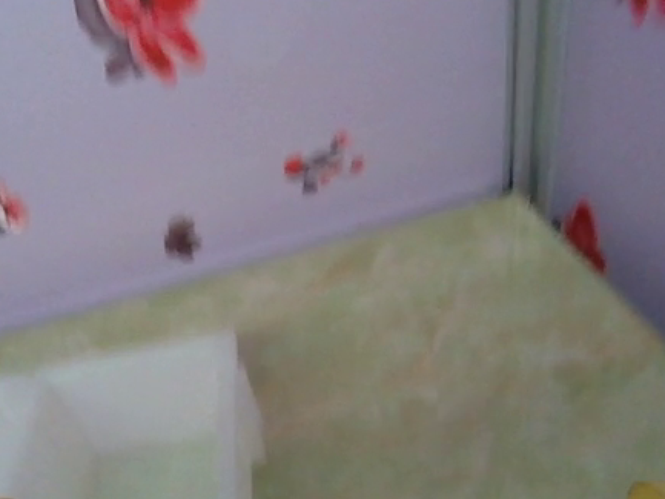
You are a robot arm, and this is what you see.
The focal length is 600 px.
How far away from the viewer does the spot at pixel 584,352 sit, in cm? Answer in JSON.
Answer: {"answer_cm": 38.5}
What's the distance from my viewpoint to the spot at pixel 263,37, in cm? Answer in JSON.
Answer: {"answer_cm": 45.2}
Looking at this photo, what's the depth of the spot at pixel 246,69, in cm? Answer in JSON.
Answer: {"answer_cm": 46.2}
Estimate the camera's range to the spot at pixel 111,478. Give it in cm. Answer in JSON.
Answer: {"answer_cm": 35.3}
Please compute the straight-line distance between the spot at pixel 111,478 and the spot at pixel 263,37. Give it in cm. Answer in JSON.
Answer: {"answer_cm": 32.5}
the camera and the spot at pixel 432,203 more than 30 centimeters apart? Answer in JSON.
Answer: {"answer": true}
